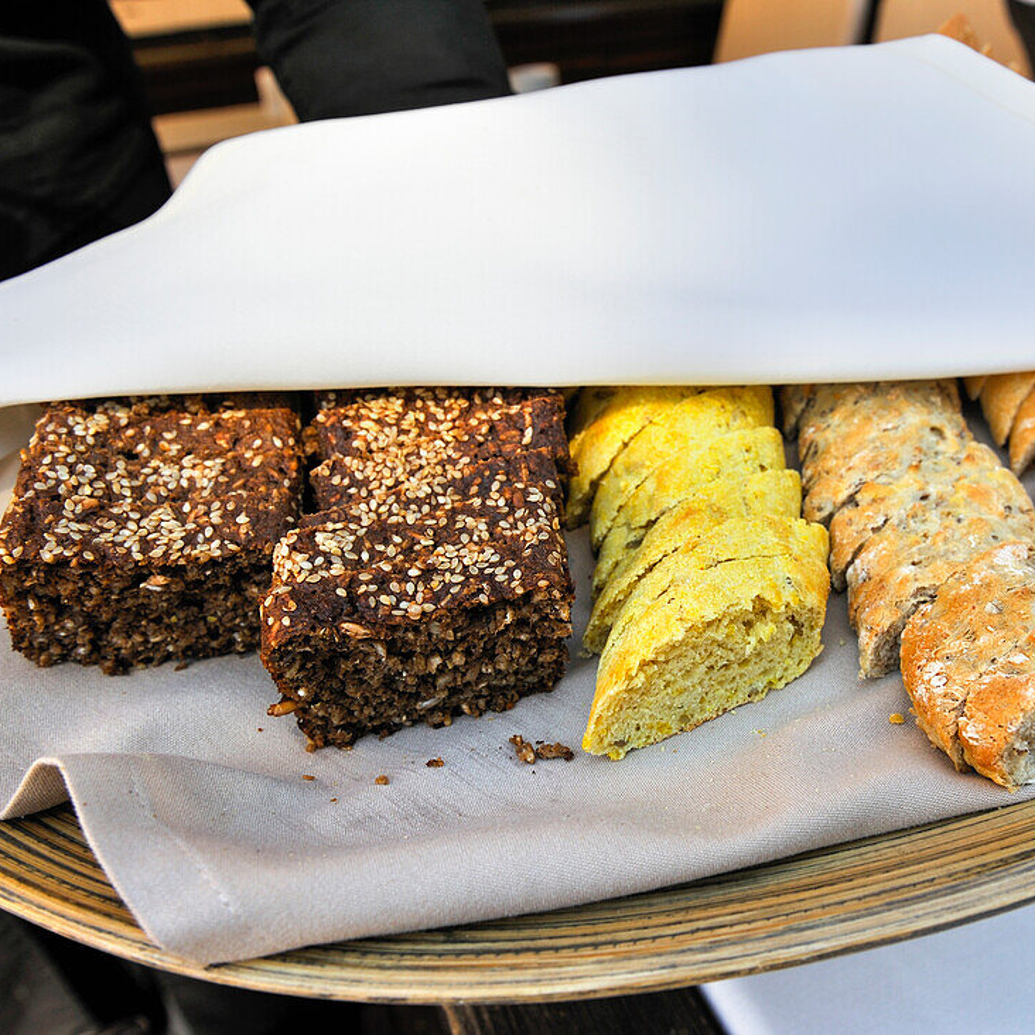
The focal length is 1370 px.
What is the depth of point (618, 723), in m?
0.37
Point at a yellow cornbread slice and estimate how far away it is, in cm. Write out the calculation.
Position in the image: (706, 644)
Opposite edges: (581, 740), (825, 566)
Size in the image = √((825 - 581)² + (740 - 566)²) = 300 px
True size ≈ 8.3 cm
Distance from the camera = focal length · true size / size in the image = 1370 · 8.3 / 300 = 37.9 cm
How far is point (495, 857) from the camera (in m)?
0.33
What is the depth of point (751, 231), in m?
0.46
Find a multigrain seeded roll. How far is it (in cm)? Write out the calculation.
Position in the image: (144, 529)
Opposite edges: (9, 622), (297, 423)
Size in the image = √((297 - 9)² + (622 - 423)²) = 350 px
True size ≈ 10.4 cm
Distance from the camera = focal length · true size / size in the image = 1370 · 10.4 / 350 = 40.7 cm
